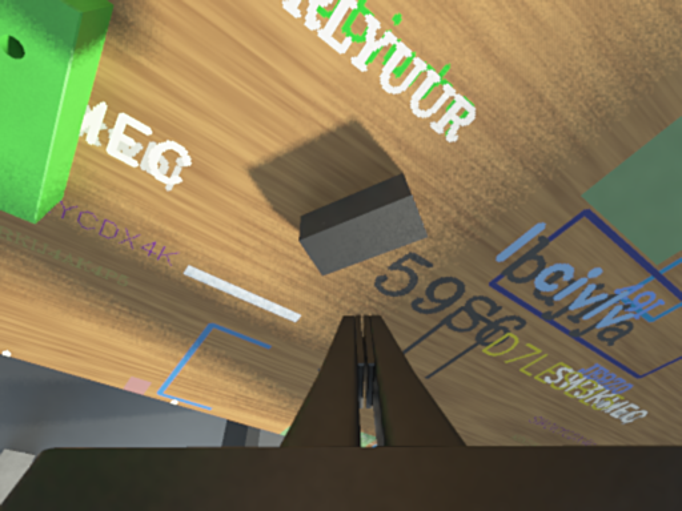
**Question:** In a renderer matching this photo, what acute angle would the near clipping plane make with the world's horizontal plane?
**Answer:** About 39°.

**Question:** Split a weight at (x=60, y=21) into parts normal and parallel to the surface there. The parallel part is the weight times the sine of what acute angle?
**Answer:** About 0°.

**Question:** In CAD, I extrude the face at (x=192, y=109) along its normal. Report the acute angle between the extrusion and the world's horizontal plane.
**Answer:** About 90°.

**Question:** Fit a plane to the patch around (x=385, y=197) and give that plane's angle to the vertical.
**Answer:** About 1°.

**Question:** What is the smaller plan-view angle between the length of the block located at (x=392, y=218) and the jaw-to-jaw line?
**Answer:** About 25°.

